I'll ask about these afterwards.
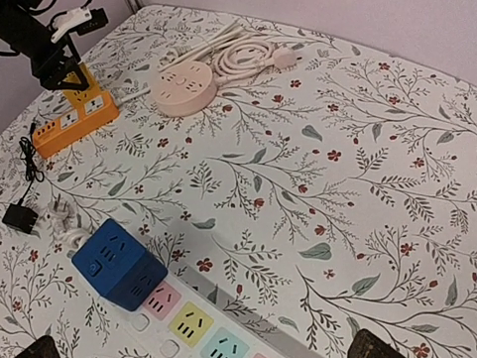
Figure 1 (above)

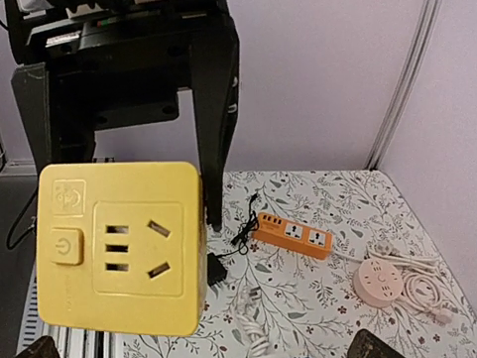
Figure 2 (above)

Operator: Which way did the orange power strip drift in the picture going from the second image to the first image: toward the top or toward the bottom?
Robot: toward the top
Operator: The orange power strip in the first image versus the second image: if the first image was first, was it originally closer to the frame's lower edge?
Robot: no
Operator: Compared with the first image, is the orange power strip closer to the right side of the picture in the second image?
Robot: yes
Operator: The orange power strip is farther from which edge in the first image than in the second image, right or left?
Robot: right
